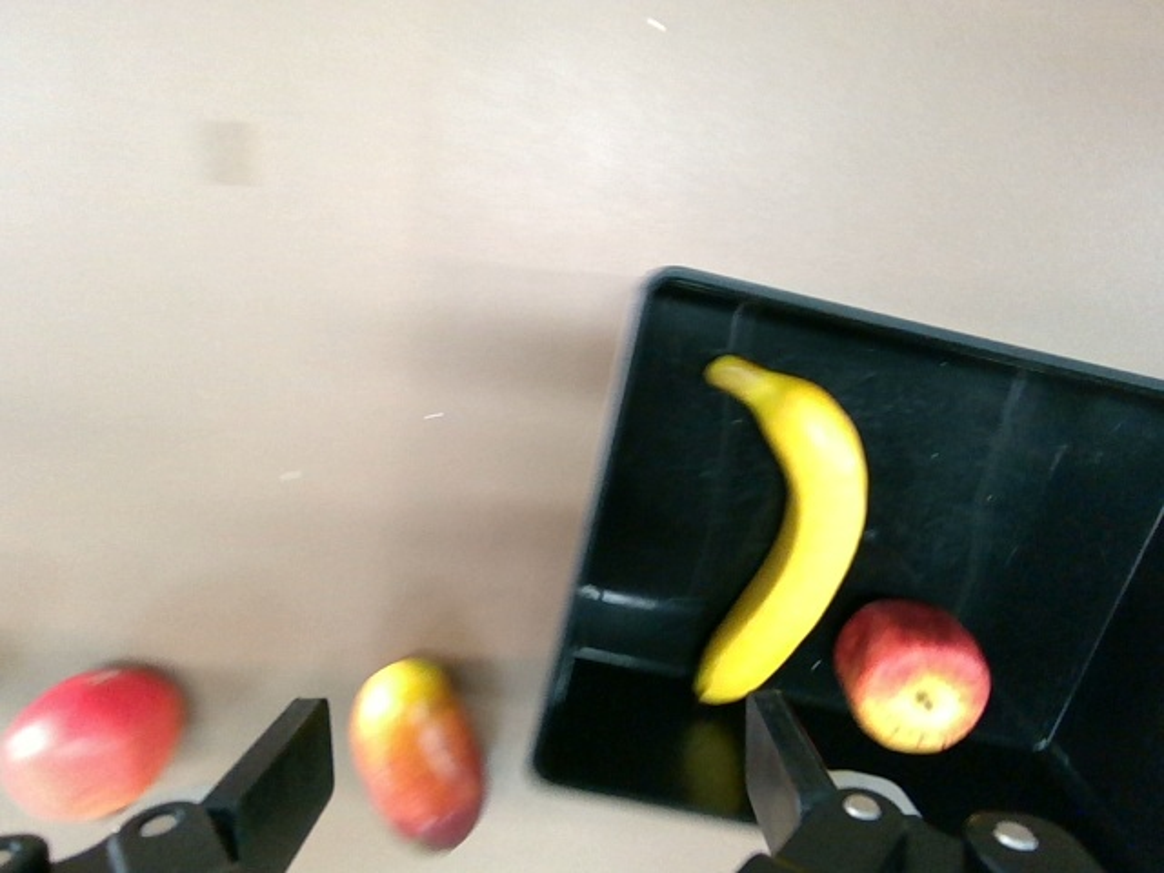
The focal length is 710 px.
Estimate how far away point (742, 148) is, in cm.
33.6
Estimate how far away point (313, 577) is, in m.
0.41
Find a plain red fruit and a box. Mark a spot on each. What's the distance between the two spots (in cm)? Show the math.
Plain red fruit: at (91, 737), depth ~ 37.6 cm
Box: at (1019, 419), depth ~ 36.8 cm
Difference across the image ~ 52.3 cm
Depth difference = 37.6 - 36.8 = 0.8 cm
Total distance = sqrt(difference across the image**2 + depth difference**2) = sqrt(52.3**2 + 0.8**2) = 52.3 cm
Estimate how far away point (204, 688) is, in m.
0.43
